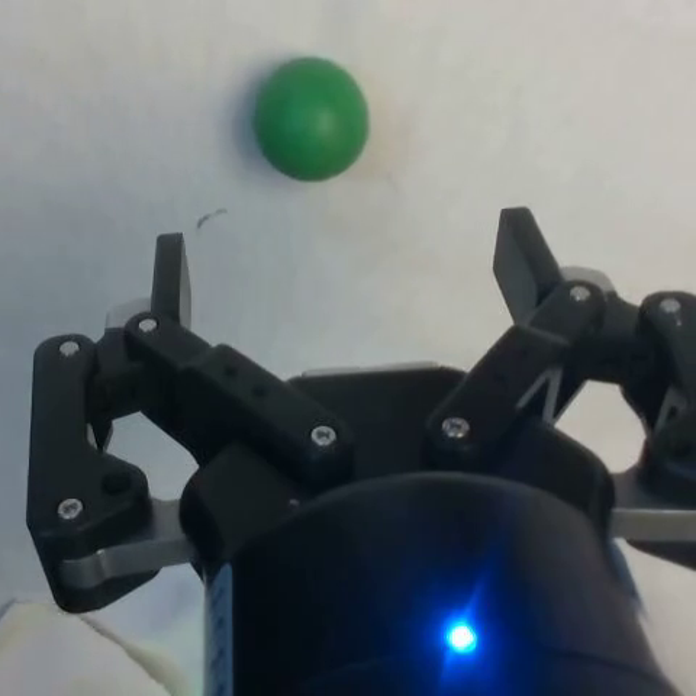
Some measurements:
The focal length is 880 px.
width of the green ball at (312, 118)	4.3 cm
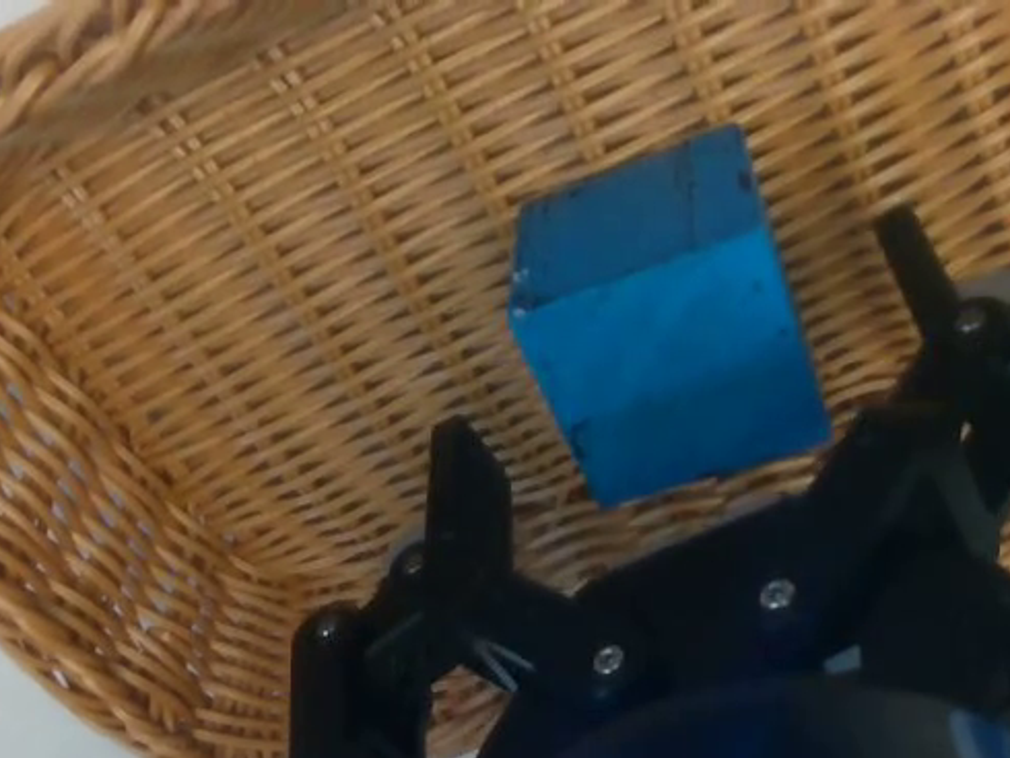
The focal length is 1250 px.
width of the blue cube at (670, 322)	4.9 cm
